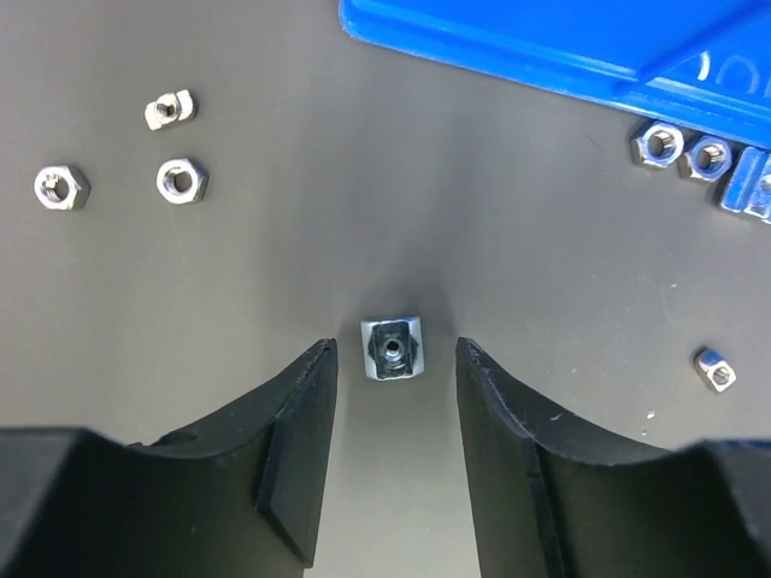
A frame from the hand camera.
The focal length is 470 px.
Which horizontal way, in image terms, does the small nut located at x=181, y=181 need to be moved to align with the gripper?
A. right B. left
A.
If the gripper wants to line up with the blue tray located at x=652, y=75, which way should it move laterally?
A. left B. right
B.
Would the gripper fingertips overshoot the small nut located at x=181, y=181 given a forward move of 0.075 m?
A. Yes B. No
A.
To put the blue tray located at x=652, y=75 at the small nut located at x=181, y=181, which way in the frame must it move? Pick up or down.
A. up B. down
B.
